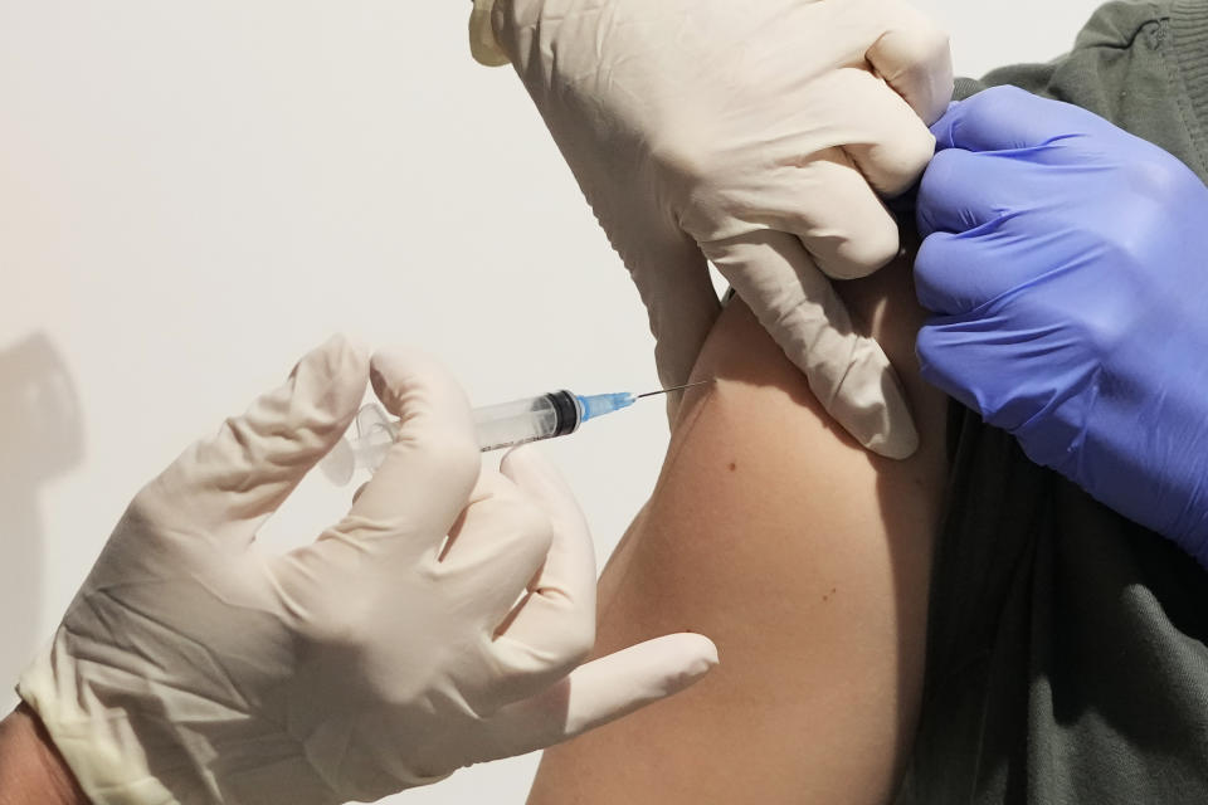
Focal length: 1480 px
(1) Let me check the distance from the syringe barrel at [527, 420] to the syringe needle at [672, 389]. Reply in plain English.
Solution: The 3D distance between the syringe barrel at [527, 420] and the syringe needle at [672, 389] comes to 4.5 cm.
(2) Let me check the distance from the syringe at [486, 425] to the spot at [169, 540]. Reply in plain English.
Solution: The 3D distance between the syringe at [486, 425] and the spot at [169, 540] comes to 7.8 cm.
(3) Let me check the distance from the spot at [856, 318] to the spot at [332, 366]. Reply in plain English.
Solution: The 3D distance between the spot at [856, 318] and the spot at [332, 366] comes to 12.9 cm.
